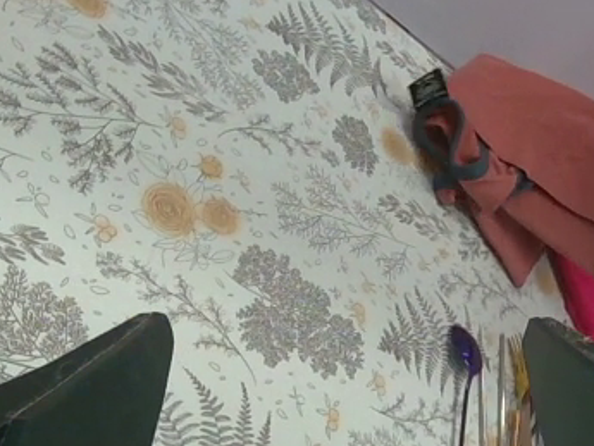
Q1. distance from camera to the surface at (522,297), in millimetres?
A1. ~725 mm.

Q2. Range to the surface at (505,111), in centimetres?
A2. ~72.7 cm.

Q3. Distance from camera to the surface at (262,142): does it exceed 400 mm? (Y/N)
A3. Y.

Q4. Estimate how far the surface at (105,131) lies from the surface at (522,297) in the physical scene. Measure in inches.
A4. ~19.0 in.

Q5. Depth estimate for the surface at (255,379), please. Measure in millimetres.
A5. ~452 mm.

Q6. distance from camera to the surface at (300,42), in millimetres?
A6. ~634 mm.

